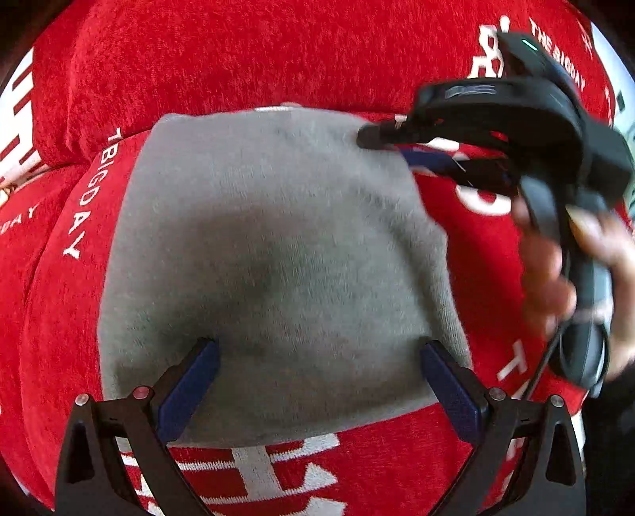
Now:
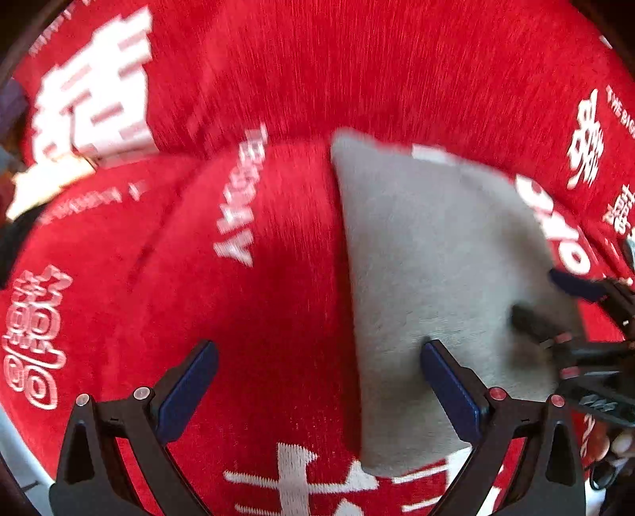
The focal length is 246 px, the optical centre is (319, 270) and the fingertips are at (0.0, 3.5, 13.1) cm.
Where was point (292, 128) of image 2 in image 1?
[136, 120]
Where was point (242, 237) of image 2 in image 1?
[79, 236]
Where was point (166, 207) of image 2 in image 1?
[50, 220]
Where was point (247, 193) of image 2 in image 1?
[93, 193]
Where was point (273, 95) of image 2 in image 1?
[115, 97]
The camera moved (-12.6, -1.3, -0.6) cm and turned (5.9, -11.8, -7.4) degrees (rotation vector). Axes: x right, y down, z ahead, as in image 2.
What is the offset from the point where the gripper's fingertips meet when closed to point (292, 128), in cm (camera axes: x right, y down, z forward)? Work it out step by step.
Same point in image 1: (136, 120)
Lens distortion: too large to triangulate
Depth by eye ~ 26.9 cm
Right of the camera ~ -3.4 cm
Down from the camera ~ -17.9 cm
From the fingertips = (right, down, depth) - fingertips = (-3.4, -17.9, 26.9) - (0.0, 3.5, 13.1) = (-3.4, -21.4, 13.8) cm
If I closed now, would that point be between the fingertips? no
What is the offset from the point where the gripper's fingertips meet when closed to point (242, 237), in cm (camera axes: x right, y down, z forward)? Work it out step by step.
Same point in image 1: (79, 236)
Lens distortion: too large to triangulate
Depth by eye ~ 20.2 cm
Right of the camera ~ -6.5 cm
Down from the camera ~ -2.9 cm
From the fingertips = (right, down, depth) - fingertips = (-6.5, -2.9, 20.2) - (0.0, 3.5, 13.1) = (-6.5, -6.4, 7.1) cm
If I closed now, would that point be between the fingertips? no
